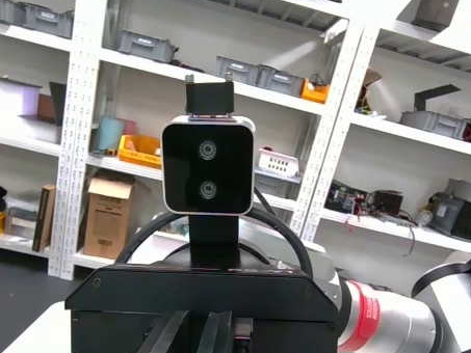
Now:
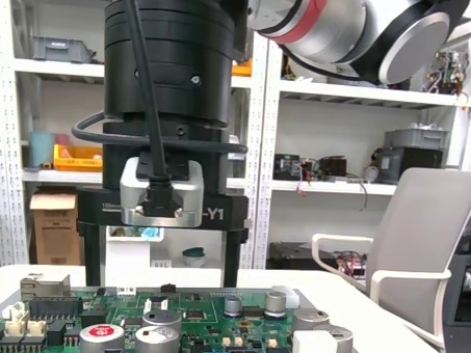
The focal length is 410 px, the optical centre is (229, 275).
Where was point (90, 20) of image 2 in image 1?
[180, 14]
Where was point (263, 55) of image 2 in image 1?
[341, 85]
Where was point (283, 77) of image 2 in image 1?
[357, 109]
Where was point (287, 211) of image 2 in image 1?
[331, 236]
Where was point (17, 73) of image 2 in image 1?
[101, 61]
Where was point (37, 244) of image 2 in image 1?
[88, 224]
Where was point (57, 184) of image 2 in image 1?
[117, 170]
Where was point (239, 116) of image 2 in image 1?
[305, 134]
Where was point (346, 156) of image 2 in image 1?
[404, 193]
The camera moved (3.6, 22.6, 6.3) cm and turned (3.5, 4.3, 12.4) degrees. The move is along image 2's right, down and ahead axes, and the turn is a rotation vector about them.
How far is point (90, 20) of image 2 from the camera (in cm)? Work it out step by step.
Match in image 1: (180, 14)
Lens distortion: too large to triangulate
Depth ≈ 233.0 cm
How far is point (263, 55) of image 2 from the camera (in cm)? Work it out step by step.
Match in image 1: (341, 85)
Lens distortion: small
With the camera's turn undone = (341, 85) rotated by (-3.5, -4.3, -12.4) degrees = (268, 101)
Parallax in y = 101 − 55 = 46 px
Pixels from centre = 101 − 275 = -174 px
Depth = (focal length × move down − pixels from centre × move ahead) / parallax = (410 × 22.6 − (-174) × 6.3) / 46 = (9266 − (-1096.2)) / 46 = 10362.2 / 46 = 225.3 cm
